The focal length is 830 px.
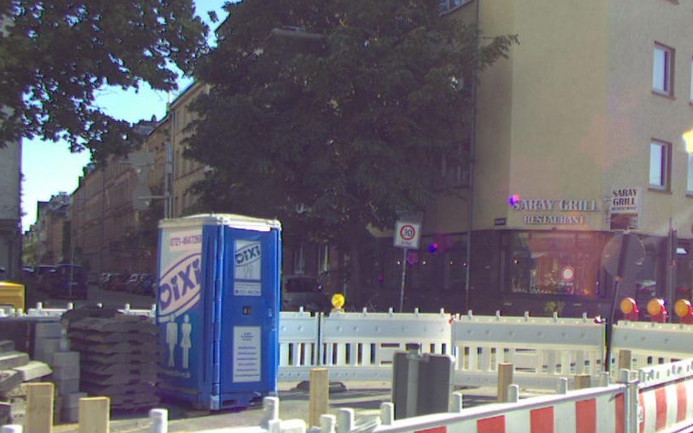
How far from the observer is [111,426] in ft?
27.9

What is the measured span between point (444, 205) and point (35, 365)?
1931cm

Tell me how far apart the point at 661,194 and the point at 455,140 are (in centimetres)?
628

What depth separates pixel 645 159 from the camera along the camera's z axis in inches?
933

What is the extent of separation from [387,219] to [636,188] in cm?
715

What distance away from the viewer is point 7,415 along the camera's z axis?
784 cm

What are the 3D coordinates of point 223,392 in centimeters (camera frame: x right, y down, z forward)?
(-147, 202, 973)

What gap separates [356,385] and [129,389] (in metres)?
3.97

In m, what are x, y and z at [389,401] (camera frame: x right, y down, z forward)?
(0.56, 2.31, 10.60)

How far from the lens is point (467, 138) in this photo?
83.9ft

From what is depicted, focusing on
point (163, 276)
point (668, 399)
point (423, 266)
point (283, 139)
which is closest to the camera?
point (668, 399)

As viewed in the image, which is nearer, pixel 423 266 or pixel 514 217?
pixel 514 217

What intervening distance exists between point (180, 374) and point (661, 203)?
18.2m

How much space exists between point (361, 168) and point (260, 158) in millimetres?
3105

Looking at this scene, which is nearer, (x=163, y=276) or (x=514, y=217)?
(x=163, y=276)

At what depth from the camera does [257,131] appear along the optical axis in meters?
22.5

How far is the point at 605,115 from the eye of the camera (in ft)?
73.9

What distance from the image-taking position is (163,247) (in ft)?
34.3

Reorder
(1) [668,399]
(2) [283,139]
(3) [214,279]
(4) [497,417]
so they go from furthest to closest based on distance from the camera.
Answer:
(2) [283,139]
(3) [214,279]
(4) [497,417]
(1) [668,399]

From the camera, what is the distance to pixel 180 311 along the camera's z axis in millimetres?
10087

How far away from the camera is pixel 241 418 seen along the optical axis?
30.3 feet

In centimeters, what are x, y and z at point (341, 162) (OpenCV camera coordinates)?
(-15, -140, 2253)

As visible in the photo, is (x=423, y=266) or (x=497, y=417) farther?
(x=423, y=266)
